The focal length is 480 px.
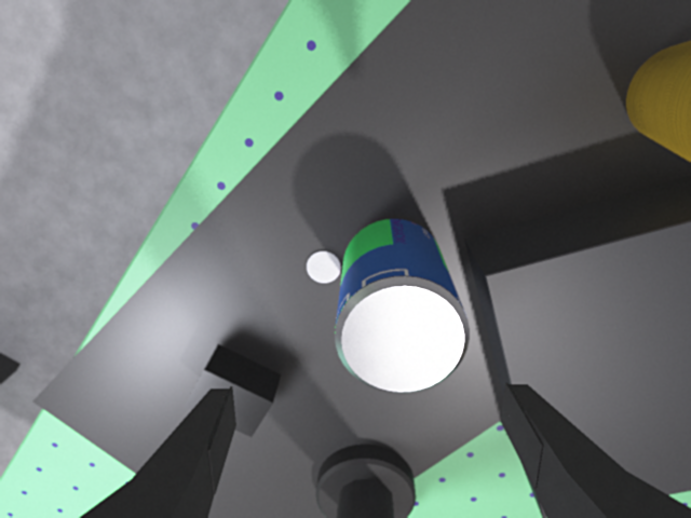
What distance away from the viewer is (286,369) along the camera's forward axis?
40.2 cm

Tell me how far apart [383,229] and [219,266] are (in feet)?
0.44

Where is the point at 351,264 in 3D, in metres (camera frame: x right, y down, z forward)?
(0.004, 0.004, 0.302)

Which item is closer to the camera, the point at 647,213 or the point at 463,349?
the point at 463,349

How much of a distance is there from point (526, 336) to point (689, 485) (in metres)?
0.18

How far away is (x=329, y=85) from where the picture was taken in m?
0.32

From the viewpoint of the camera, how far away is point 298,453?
0.44 m

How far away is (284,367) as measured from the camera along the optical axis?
1.316 ft

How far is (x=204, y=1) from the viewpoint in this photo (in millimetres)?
1117

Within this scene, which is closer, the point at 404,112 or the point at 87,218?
the point at 404,112

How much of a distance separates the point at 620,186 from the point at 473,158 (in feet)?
0.34

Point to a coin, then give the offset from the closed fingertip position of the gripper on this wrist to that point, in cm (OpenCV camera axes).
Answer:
(323, 267), offset (-2.5, -4.5, 19.3)

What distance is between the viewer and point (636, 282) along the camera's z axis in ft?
0.94

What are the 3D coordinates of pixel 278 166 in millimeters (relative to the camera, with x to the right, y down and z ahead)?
(-48, -65, 338)

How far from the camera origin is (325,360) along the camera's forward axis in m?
0.40

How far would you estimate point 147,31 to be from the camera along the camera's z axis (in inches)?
45.12

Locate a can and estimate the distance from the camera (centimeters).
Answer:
(398, 310), 25.3 centimeters

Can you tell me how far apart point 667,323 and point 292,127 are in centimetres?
27.1

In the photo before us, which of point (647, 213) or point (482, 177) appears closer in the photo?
point (647, 213)

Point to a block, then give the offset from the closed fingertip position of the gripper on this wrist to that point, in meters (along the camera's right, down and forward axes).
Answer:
(245,382), offset (-0.086, 0.045, 0.203)
